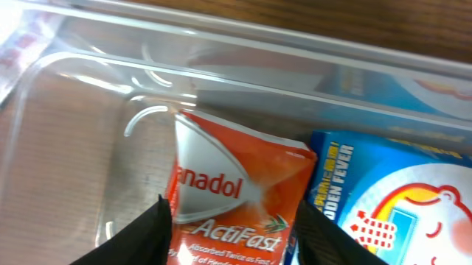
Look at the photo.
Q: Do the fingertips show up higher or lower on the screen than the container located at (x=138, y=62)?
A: Lower.
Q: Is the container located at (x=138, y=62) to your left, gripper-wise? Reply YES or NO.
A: YES.
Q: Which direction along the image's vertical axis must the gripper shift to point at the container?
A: Up.
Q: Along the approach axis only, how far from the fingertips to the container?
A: 8.1 centimeters.
